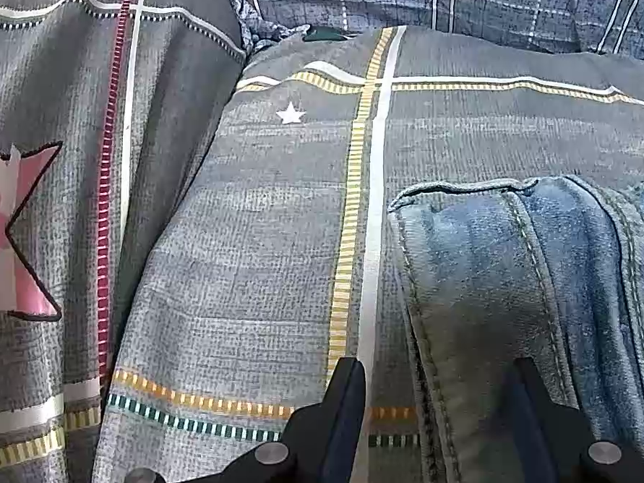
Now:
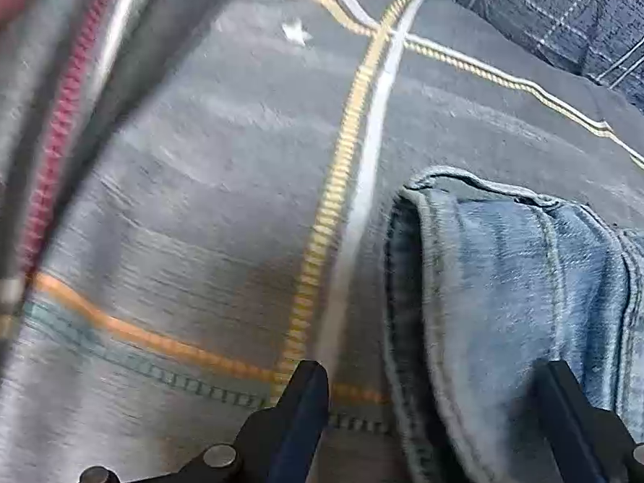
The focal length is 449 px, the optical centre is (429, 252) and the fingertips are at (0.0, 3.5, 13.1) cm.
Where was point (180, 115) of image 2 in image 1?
[204, 218]
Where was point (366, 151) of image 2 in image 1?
[372, 196]
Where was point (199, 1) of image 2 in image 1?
[195, 118]
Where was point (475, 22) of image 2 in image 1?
[459, 41]
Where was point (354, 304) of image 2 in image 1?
[383, 335]
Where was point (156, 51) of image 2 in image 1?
[169, 173]
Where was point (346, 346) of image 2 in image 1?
[381, 373]
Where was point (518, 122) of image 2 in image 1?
[516, 119]
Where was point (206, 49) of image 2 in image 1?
[215, 156]
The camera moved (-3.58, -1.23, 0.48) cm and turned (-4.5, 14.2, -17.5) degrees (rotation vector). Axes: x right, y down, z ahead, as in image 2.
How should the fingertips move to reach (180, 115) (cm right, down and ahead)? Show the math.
Same point in image 1: (204, 218)
Lens distortion: too large to triangulate
Depth by eye ≈ 14.8 cm
Right of the camera ≈ -9.6 cm
Down from the camera ≈ -5.3 cm
Offset = (right, down, depth) − fingertips = (-9.6, -5.3, 14.8) − (0.0, 3.5, 13.1) = (-9.6, -8.8, 1.7) cm
Would closing now pinch that exact spot? no
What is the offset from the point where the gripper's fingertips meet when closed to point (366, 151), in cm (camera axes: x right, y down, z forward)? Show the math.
Same point in image 1: (372, 196)
Lens distortion: small
With the camera's turn undone = (372, 196) rotated by (4.5, -14.2, 17.5) degrees = (280, 122)
Shift in x = 280 − 366 = -86 px
Pixels from centre = 280 − 429 = -149 px
Depth = (focal length × move right − pixels from centre × move ahead) / shift = (449 × (-3.58) − (-149) × 0.48) / (-86) = (-1607.42 − (-71.52)) / (-86) = -1535.9 / (-86) = 17.9 cm
Right of the camera = (x − centre x) × depth / focal length = (366 − 429) × 17.9 / 449 = -2.5 cm
Down from the camera = (y − centre y) × depth / focal length = (151 − 252) × 17.9 / 449 = -4.0 cm
Offset = (right, down, depth) − fingertips = (-2.5, -4.0, 17.9) − (0.0, 3.5, 13.1) = (-2.5, -7.5, 4.8) cm
Would closing now pinch that exact spot? no
